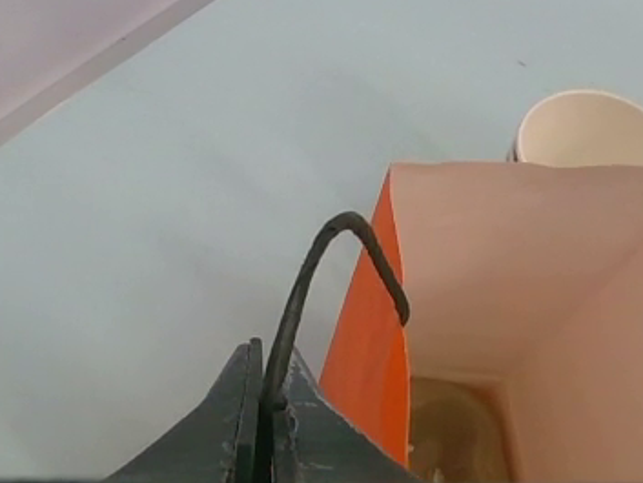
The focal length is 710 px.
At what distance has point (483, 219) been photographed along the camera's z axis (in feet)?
0.876

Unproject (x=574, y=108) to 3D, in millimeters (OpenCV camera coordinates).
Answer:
(145, -76, 425)

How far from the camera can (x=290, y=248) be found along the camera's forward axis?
1.709 feet

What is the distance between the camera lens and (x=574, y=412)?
32.8 cm

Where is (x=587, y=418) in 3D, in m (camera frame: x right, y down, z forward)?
(0.117, 0.078, 0.318)

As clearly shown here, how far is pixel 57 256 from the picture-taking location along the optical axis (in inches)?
19.60

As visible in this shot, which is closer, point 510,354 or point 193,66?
point 510,354

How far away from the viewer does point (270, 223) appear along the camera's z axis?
1.738ft

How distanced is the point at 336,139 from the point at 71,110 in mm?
213

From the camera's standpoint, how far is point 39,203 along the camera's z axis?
518 millimetres

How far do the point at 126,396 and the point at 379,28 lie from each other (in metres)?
0.386

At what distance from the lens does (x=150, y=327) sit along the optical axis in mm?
479

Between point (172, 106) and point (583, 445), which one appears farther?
point (172, 106)

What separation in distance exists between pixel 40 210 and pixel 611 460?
0.409 meters

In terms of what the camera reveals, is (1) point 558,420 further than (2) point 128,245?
No

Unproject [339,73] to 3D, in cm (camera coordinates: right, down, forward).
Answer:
(1.4, -14.0, 60.8)

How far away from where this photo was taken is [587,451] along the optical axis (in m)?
0.320

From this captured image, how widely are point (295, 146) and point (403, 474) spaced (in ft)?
1.634

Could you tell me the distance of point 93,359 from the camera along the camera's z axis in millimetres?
464

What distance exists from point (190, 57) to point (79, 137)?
120 mm

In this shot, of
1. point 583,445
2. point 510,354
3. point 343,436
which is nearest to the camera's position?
point 343,436

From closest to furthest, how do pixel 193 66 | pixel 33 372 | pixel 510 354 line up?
1. pixel 510 354
2. pixel 33 372
3. pixel 193 66

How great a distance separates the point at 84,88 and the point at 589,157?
0.388m
